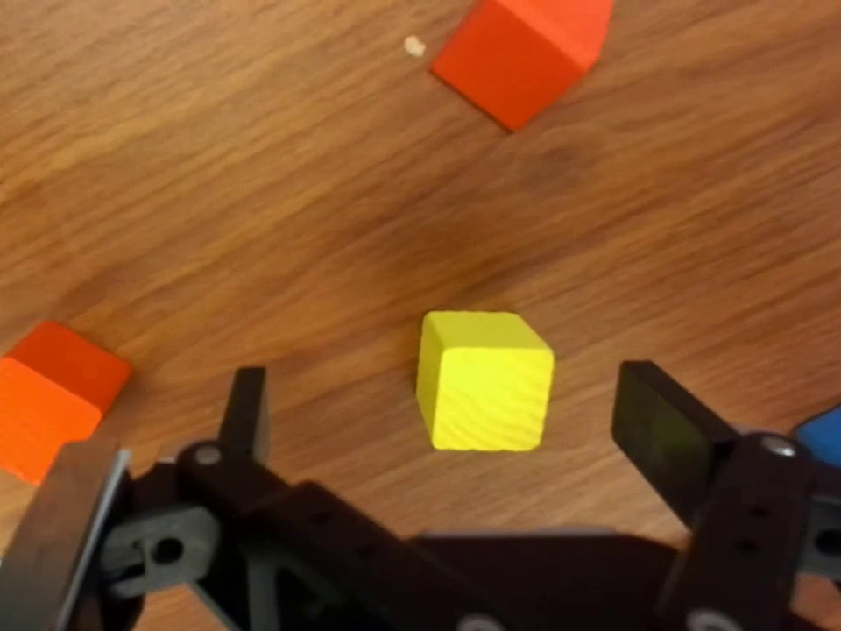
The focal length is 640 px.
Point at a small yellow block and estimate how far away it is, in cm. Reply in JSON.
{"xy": [485, 365], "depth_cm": 15.9}
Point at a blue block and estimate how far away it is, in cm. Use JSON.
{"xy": [831, 435], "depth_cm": 19.4}
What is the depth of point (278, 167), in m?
0.175
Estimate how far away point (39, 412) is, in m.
0.165
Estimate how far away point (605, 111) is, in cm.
17.2
